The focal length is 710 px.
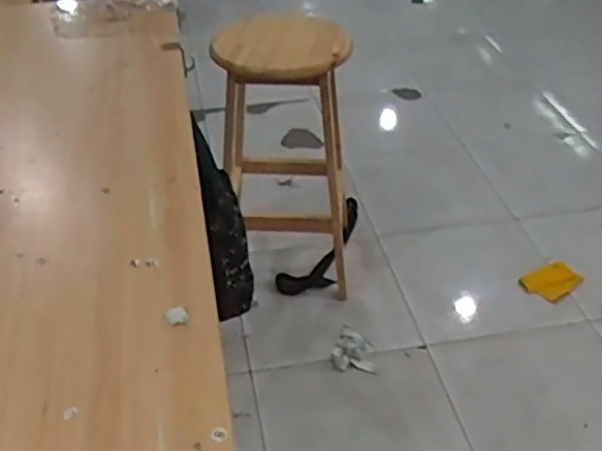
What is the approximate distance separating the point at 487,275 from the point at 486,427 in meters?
0.466

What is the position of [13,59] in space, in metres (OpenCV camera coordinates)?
(-0.389, -0.225, 0.958)

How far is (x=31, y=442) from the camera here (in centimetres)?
48.1

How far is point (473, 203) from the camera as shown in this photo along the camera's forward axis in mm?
1936

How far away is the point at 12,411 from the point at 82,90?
48.9 centimetres

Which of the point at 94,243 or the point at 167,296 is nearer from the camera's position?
the point at 167,296

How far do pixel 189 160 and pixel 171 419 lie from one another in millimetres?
323

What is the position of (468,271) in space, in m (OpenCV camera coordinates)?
(0.424, 0.118, 1.799)

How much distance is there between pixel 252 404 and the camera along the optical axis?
1.461 m

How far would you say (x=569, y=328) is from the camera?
1654 millimetres

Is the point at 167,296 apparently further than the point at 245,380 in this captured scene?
No

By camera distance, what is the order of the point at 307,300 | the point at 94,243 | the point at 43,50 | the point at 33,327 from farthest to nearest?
the point at 307,300, the point at 43,50, the point at 94,243, the point at 33,327

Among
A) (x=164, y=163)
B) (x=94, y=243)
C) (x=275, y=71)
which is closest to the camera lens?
(x=94, y=243)

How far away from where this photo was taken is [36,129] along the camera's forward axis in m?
0.807

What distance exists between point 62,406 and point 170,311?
0.112 metres

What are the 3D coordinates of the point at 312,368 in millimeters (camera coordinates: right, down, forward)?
(24, 307, 1510)

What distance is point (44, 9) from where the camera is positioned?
110.5 centimetres

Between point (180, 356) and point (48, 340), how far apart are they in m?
0.109

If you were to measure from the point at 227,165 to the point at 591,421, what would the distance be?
984 millimetres

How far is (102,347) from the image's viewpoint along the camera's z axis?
0.549 meters

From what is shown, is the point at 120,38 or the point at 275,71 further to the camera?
the point at 275,71

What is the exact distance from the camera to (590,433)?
4.616 ft

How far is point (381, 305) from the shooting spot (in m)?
1.676
